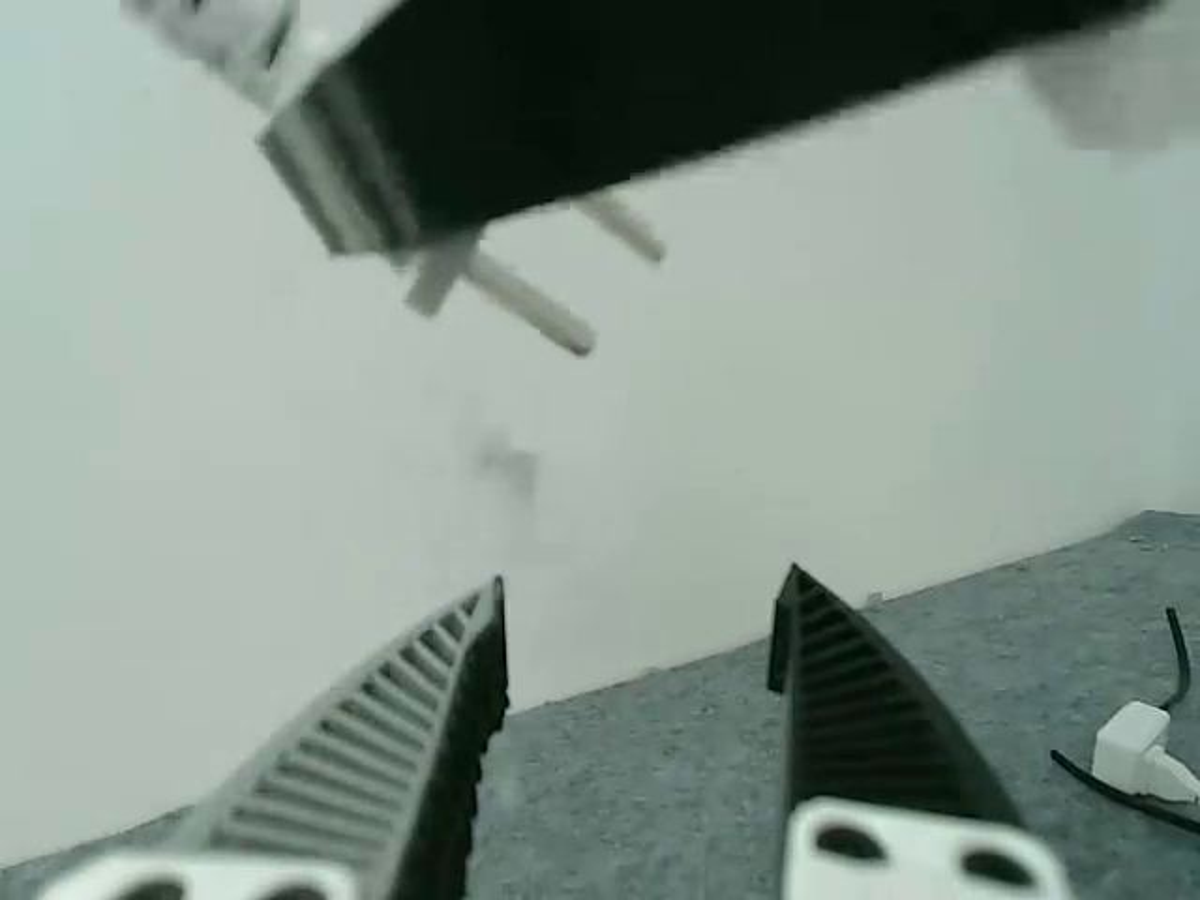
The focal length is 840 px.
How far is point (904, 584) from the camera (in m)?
0.66
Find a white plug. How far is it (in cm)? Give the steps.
Pixel: (1131, 760)
Edge pixels: (1143, 794), (1158, 707)
Apparent span = √((1158 − 1143)² + (794 − 707)²) = 88 px
Physical span ≈ 4.6 cm
Distance from the camera = focal length × physical span ÷ apparent span = 840 × 4.6 ÷ 88 = 43.9 cm
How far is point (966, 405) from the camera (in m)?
0.65
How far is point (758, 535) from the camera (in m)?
0.61
